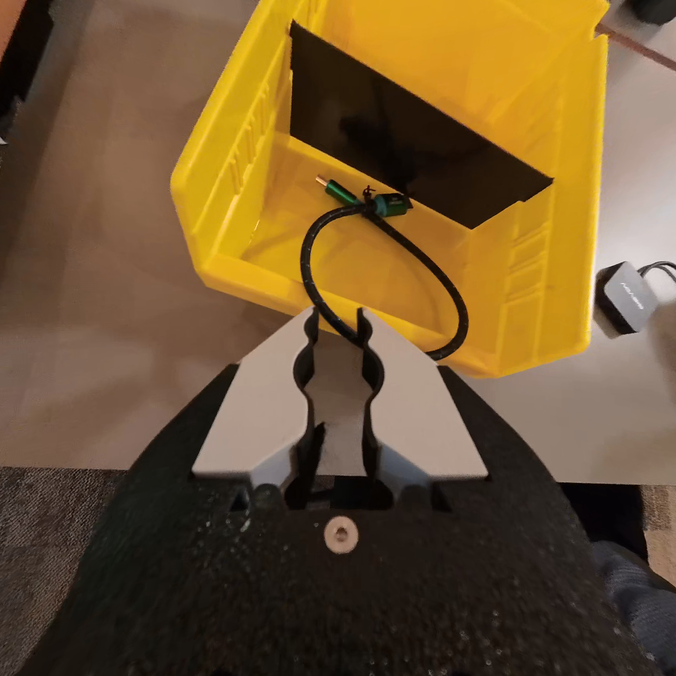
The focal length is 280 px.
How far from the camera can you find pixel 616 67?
389 mm

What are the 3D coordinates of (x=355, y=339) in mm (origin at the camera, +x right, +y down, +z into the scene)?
(9, 1, 152)

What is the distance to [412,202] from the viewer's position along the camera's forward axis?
260 mm

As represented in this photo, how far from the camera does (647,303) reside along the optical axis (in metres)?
0.302

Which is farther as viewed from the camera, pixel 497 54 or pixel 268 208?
pixel 497 54

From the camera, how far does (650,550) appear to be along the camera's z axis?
1.141 metres

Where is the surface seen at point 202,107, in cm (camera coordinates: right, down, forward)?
(-10.8, -18.4, 22.7)

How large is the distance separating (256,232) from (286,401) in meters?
0.176

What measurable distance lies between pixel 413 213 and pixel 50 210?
0.883ft

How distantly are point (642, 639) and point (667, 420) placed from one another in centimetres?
20.6

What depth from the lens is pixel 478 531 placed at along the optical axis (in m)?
0.051

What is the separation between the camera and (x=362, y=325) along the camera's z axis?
0.412ft

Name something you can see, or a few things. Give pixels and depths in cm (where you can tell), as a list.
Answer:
- short black cable [384, 237]
- grey switch [623, 296]: 29.5 cm
- black divider [402, 120]: 19.5 cm
- yellow bin [548, 256]: 18.5 cm

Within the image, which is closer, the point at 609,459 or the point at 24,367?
the point at 24,367

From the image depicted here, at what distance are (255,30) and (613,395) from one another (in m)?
0.404

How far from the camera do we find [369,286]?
0.770 ft

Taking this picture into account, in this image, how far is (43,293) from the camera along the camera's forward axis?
0.178 meters

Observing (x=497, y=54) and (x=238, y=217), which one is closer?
(x=238, y=217)
